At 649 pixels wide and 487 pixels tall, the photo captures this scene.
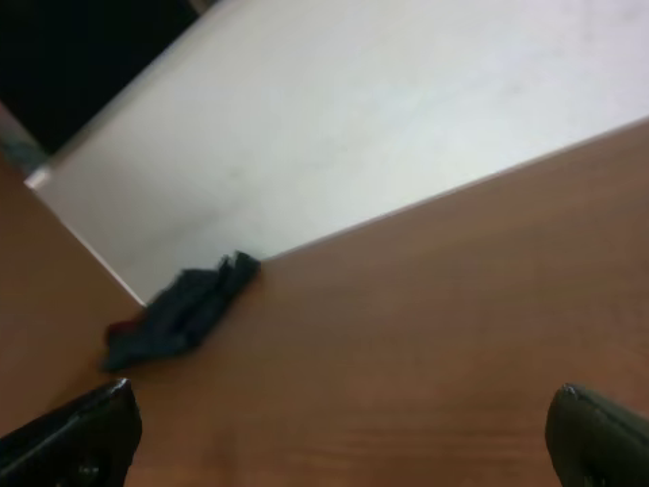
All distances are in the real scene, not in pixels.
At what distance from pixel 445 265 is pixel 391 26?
308mm

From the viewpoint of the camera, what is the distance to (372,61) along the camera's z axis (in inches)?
22.70

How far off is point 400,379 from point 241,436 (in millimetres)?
181

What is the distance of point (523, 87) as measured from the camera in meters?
0.528

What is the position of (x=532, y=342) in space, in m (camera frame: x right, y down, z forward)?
(0.159, 0.076, 0.329)

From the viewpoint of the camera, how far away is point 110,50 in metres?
0.730

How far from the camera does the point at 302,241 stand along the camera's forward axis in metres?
0.802

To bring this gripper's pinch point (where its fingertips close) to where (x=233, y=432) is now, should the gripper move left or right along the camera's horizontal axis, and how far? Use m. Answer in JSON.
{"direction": "left", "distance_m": 0.099}

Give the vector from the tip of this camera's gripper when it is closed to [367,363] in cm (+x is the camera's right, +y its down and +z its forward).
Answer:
(3.8, 8.2, 33.1)

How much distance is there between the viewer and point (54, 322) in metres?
0.984

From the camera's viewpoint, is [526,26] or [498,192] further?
[498,192]

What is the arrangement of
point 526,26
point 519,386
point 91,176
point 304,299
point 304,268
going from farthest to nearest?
point 91,176 → point 304,268 → point 304,299 → point 526,26 → point 519,386

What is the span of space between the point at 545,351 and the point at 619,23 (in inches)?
15.11

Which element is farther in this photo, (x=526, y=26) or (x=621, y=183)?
(x=526, y=26)

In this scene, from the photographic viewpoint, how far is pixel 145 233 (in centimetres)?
95.6

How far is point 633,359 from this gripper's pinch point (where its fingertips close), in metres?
0.263

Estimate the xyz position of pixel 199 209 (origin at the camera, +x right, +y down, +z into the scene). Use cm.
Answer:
(-23.8, -6.6, 85.1)

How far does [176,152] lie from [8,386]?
22.83 inches

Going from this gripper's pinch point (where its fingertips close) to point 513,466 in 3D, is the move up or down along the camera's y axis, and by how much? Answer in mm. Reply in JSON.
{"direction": "down", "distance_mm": 101}

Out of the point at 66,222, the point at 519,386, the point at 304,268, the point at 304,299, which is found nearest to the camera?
the point at 519,386

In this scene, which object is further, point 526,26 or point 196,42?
point 196,42

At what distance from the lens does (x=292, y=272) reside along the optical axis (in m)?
0.734

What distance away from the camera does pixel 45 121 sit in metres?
0.884

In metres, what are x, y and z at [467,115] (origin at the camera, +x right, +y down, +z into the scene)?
(0.189, -0.169, 0.571)

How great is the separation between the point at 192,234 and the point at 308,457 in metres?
0.624

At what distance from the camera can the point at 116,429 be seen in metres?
0.088

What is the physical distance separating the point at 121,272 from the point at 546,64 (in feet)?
3.259
